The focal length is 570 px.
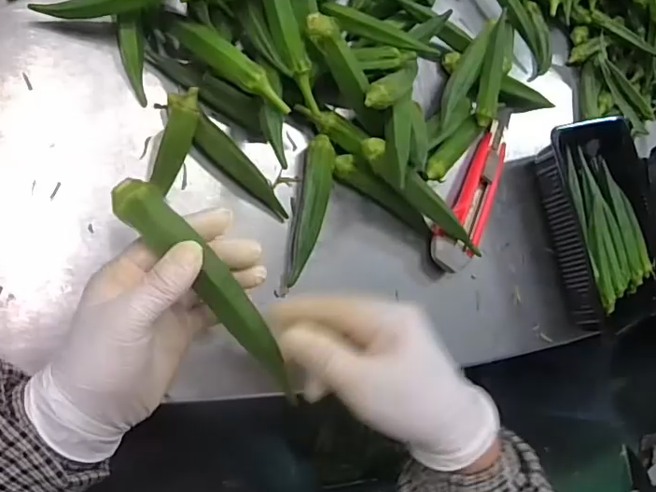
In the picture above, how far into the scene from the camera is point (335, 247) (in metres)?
0.413

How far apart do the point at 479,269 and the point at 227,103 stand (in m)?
0.247

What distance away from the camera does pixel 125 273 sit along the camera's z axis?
288 mm

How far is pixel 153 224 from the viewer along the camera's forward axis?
28.1 cm

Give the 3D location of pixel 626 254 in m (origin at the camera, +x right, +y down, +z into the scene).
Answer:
(0.302, 0.022, 0.523)

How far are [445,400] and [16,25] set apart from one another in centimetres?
36.1

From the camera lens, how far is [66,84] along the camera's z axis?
0.335 m

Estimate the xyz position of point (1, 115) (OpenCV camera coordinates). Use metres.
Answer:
(-0.206, -0.078, 0.314)

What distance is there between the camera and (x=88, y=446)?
0.271 m

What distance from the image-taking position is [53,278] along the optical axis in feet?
1.040

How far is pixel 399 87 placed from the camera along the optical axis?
0.397 metres

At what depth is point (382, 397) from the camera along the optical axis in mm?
291

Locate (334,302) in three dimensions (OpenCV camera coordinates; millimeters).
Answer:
(4, 30, 308)

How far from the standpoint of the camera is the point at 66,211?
12.75 inches
